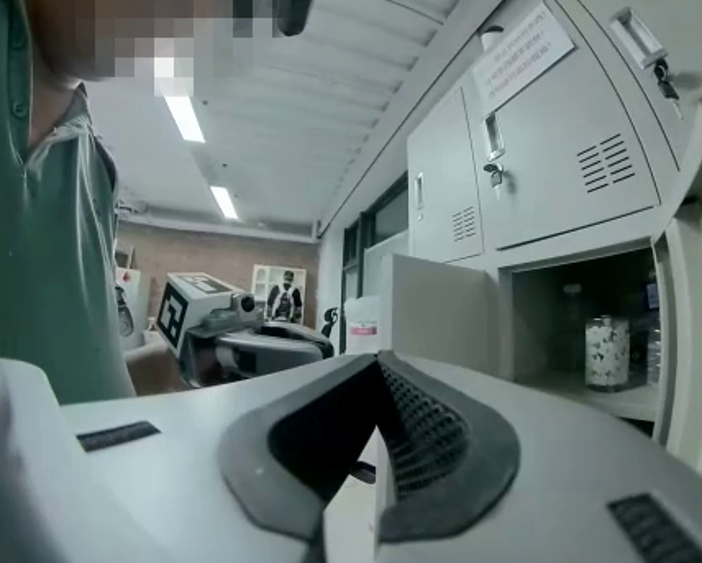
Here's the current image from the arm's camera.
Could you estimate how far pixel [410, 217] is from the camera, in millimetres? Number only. 683
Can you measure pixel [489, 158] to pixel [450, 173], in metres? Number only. 0.129
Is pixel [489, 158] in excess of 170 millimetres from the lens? yes
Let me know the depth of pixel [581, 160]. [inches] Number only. 8.4
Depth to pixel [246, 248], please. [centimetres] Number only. 468.4
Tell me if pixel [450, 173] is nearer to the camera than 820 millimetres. yes
